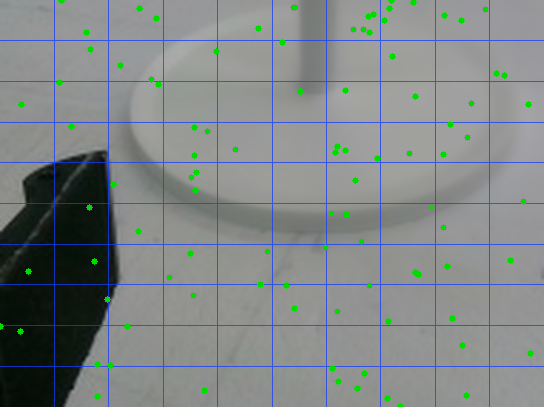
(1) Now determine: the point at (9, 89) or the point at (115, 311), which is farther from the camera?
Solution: I'd go with the point at (9, 89).
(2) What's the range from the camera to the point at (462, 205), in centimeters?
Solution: Estimated at 27.7cm.
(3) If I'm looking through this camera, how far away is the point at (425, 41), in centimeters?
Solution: Depth: 37.2cm.
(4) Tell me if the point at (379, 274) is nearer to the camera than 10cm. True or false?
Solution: false
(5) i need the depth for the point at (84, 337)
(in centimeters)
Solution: Estimated at 9.2cm.
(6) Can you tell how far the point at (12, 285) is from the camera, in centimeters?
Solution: About 7.1cm from the camera.
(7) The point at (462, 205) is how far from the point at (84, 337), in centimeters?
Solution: ~21.7cm
